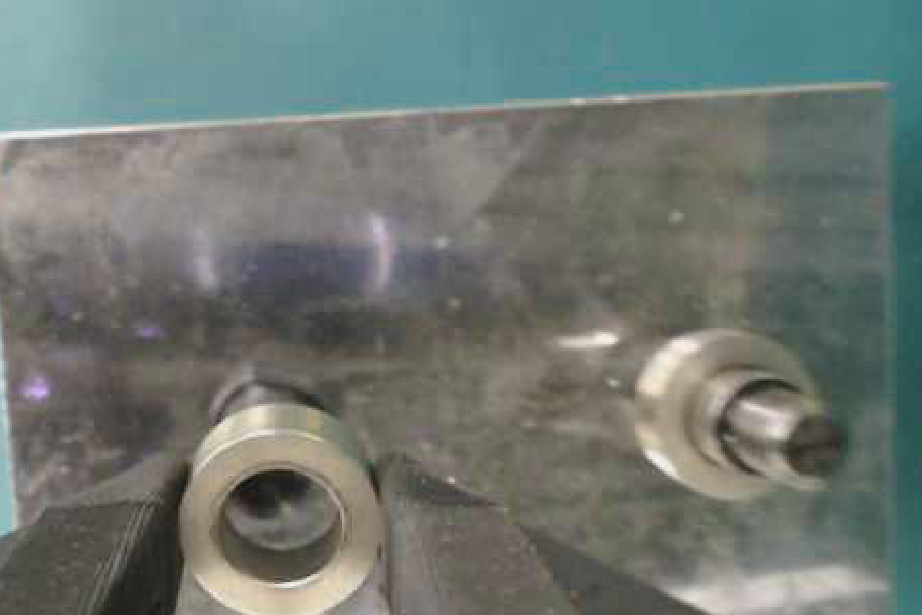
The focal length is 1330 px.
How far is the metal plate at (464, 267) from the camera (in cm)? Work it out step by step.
True size ~ 14.9 cm
Edges: (6, 390), (887, 378)
Size in the image = sqrt((887 - 6)**2 + (390 - 378)**2) = 881 px
Depth = focal length * true size / size in the image = 1330 * 14.9 / 881 = 22.5 cm
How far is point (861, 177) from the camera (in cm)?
22.1
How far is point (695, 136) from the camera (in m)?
0.220
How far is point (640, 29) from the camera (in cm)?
24.0
